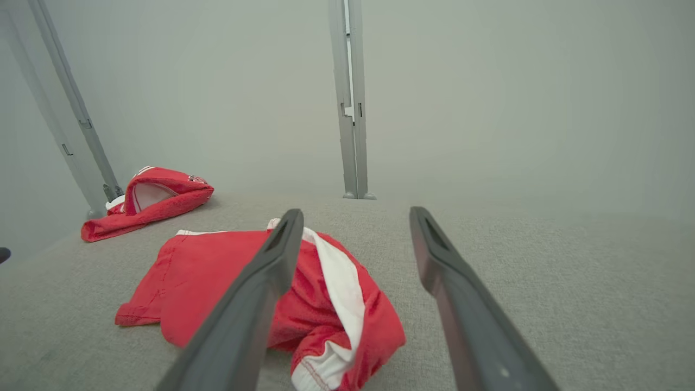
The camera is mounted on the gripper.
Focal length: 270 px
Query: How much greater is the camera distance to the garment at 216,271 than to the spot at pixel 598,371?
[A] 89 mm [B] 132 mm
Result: [A]
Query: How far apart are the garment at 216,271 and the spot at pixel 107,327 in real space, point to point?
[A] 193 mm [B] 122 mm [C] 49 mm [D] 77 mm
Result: [B]
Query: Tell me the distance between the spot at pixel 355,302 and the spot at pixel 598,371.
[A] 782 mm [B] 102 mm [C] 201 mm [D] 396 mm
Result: [C]
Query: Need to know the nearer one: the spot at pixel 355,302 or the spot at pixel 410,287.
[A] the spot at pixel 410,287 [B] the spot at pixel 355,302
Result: [B]
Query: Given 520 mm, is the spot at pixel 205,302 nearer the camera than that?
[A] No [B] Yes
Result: [B]
